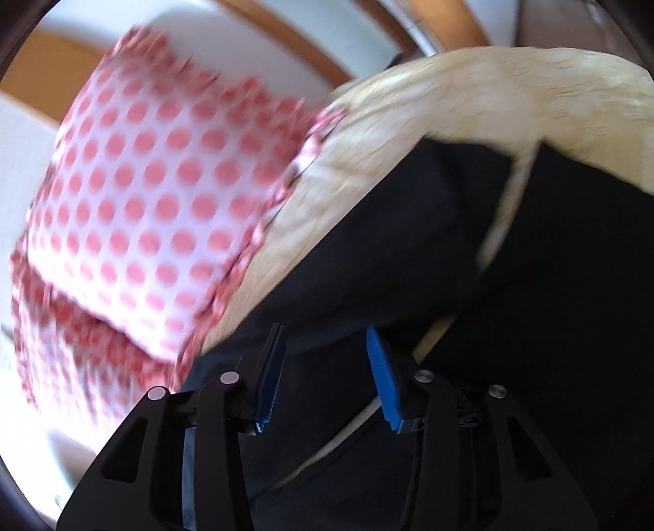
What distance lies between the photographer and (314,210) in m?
0.219

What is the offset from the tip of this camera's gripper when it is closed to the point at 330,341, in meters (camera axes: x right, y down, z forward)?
(0.002, 0.007, 0.014)

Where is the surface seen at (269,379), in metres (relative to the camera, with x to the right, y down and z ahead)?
(-0.020, 0.042, 0.084)

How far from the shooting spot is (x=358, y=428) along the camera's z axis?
0.106 m

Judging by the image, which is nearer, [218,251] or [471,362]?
[471,362]

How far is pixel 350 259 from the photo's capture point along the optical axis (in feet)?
0.508

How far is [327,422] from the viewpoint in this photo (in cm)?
11.9

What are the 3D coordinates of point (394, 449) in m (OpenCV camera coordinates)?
(0.031, 0.081, 0.087)

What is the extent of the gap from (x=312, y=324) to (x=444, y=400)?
10.5cm

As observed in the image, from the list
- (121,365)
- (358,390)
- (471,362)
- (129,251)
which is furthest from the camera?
(121,365)

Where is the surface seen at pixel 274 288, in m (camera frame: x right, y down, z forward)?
(-0.042, 0.018, 0.206)

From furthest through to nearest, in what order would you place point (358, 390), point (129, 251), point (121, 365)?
point (121, 365) → point (129, 251) → point (358, 390)

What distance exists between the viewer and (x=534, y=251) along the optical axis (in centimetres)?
7.9

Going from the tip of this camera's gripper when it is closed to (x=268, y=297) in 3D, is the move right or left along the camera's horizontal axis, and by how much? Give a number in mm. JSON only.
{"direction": "left", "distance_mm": 48}

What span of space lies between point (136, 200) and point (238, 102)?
166mm

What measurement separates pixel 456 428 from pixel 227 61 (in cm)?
54.4

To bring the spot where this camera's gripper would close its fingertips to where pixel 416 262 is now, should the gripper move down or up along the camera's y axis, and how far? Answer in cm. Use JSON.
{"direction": "up", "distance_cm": 3.9}

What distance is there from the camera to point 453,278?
0.104 meters

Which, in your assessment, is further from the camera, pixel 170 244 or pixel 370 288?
pixel 170 244

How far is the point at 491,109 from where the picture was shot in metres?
0.118

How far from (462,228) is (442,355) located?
0.060 m

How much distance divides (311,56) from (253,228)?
0.414 m

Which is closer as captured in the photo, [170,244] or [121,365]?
[170,244]

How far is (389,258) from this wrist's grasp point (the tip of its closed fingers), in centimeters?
5.3

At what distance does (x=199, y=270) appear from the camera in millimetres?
257

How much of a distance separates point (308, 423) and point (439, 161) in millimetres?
172

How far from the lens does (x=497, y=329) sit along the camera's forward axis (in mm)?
82
